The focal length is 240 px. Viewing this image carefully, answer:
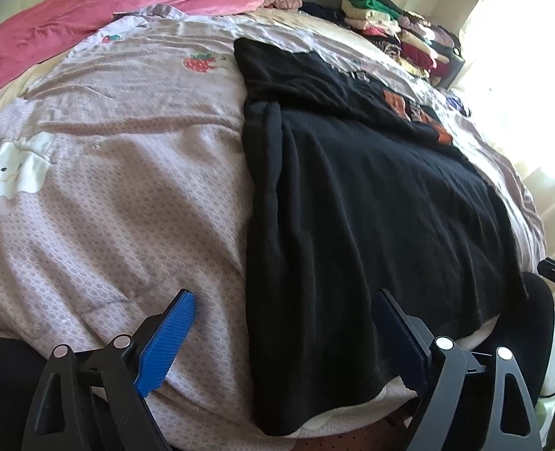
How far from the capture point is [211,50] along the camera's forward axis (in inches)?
11.10

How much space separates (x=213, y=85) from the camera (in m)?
0.224

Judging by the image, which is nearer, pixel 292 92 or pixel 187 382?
pixel 187 382

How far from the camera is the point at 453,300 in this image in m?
0.165

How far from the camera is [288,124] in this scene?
0.612 feet

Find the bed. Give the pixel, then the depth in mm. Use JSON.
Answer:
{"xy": [105, 214], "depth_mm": 113}

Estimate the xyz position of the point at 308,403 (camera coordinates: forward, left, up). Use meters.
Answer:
(0.099, -0.015, -0.091)

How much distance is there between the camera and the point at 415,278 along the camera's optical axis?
16.0cm

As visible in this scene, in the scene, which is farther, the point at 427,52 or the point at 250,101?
the point at 427,52

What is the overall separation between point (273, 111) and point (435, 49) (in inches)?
83.08

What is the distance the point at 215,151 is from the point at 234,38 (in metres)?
0.352

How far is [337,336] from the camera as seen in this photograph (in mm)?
119

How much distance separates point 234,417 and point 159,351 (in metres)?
0.062

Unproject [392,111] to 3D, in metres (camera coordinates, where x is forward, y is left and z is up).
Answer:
(0.290, -0.163, 0.163)

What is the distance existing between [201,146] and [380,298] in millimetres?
141

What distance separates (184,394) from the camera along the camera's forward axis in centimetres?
9.1

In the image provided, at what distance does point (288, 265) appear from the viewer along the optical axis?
0.418 feet

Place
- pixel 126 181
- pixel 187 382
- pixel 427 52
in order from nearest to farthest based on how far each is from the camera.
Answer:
1. pixel 187 382
2. pixel 126 181
3. pixel 427 52
